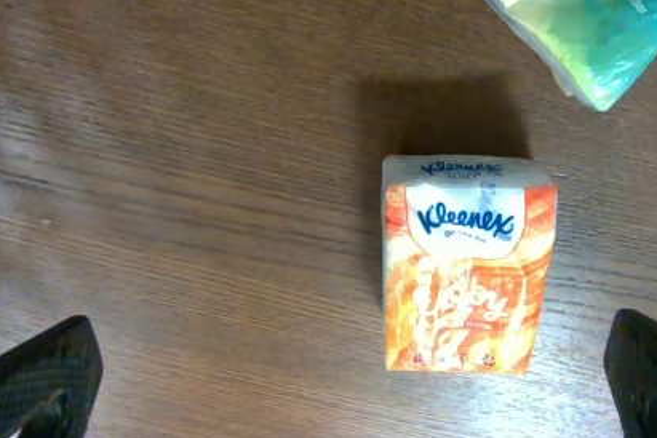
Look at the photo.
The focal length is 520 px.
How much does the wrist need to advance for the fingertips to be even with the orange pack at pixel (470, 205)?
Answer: Approximately 6.2 cm
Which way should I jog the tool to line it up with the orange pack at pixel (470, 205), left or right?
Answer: Right
